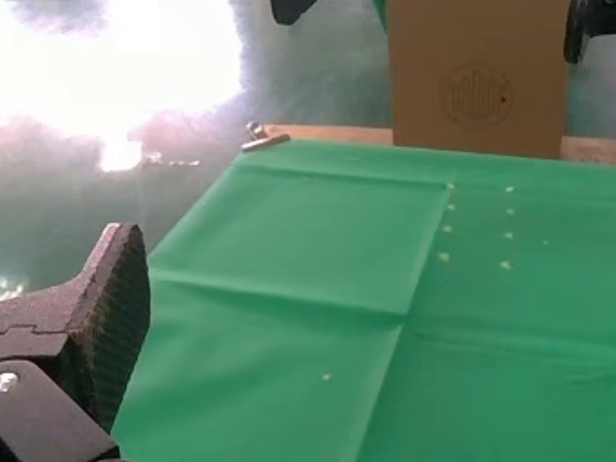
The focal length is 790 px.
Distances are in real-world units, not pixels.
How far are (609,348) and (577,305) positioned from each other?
0.220ft

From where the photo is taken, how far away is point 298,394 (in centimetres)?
74.5

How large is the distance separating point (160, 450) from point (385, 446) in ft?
0.640

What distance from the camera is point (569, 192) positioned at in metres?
1.014

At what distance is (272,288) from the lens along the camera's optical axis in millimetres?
866

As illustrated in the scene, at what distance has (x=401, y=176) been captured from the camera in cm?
104.8

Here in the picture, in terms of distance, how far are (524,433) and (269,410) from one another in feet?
0.758

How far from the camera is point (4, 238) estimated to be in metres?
2.204

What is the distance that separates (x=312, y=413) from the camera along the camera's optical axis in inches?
28.57

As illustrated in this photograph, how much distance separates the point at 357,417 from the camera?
28.43 inches

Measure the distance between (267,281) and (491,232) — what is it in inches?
11.08

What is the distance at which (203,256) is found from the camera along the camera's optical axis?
0.913 meters

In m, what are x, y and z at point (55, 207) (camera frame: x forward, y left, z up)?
(2.315, 0.727, 0.069)

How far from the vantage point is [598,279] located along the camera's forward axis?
0.873m

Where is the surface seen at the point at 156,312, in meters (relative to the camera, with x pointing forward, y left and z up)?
(0.840, 0.157, -0.085)

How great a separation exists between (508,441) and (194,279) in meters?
0.379

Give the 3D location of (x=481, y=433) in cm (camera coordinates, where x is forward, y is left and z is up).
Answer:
(70.3, -15.5, -18.1)
